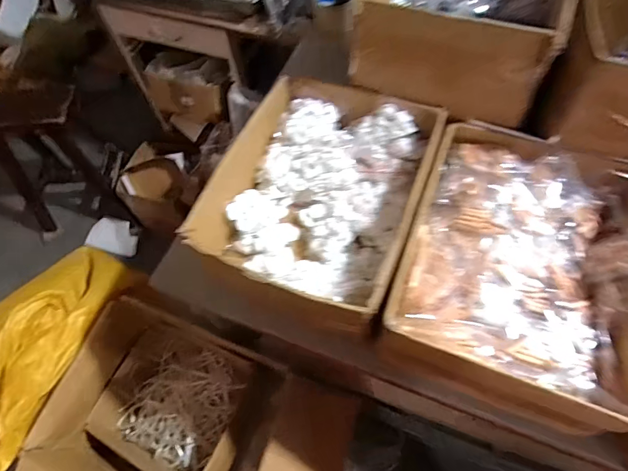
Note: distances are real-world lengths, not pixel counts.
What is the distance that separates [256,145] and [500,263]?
0.372m

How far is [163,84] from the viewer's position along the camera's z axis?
119.6cm

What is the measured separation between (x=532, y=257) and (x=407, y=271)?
168 mm

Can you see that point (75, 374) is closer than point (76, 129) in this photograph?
Yes

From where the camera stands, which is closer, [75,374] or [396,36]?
[396,36]

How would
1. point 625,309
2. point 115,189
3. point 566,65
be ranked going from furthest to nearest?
point 115,189 > point 566,65 > point 625,309

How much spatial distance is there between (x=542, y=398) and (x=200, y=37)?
3.592ft

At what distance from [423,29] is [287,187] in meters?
0.277

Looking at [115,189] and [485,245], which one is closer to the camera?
[485,245]

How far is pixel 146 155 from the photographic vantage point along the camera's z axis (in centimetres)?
146.5

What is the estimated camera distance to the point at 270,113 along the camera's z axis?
599mm

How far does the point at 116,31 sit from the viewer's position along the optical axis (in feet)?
3.651

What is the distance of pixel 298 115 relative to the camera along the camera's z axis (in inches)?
23.55

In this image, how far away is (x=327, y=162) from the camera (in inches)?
22.99

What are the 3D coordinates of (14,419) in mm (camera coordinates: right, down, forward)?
(-522, 321, 692)

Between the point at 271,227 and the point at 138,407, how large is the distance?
2.050ft

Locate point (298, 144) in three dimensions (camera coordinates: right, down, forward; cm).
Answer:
(-2.4, -13.6, 59.5)

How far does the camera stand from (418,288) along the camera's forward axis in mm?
457

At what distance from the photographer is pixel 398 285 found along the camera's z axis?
1.451ft

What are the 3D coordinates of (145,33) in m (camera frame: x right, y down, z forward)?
(-0.465, -0.556, 1.094)

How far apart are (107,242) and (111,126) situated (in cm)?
79.0

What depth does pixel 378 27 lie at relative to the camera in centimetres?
51.7

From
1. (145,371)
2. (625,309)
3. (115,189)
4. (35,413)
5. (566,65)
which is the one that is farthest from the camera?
(115,189)
